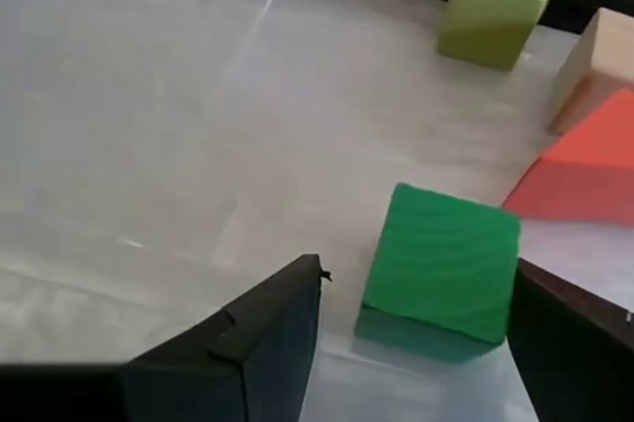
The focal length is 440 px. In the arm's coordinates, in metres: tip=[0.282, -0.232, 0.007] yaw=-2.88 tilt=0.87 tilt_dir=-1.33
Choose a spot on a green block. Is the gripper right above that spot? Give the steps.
Green block: pixel (441, 270)
Spot straight below the gripper: (411, 275)
Offset right in the picture: about 0.004 m
Offset up in the picture: about -0.004 m
Picture right, in the arm's axes = (cos(yaw), sin(yaw)) = (cos(-2.88), sin(-2.88)) = (-0.966, -0.259)
Picture up, in the arm's axes = (-sin(yaw), cos(yaw)) = (0.259, -0.966)
Move = offset right * picture right + offset up * picture up = 0.004 * (-0.966, -0.259) + (-0.004) * (0.259, -0.966) = (-0.005, 0.003) m
Goal = tip + move = (0.282, -0.232) + (-0.005, 0.003) = (0.277, -0.229) m
Length of the move = sqrt((-0.005)^2 + 0.003^2) = 0.006 m
Lined up (within 0.02 m)? 0.006 < 0.02, so yes
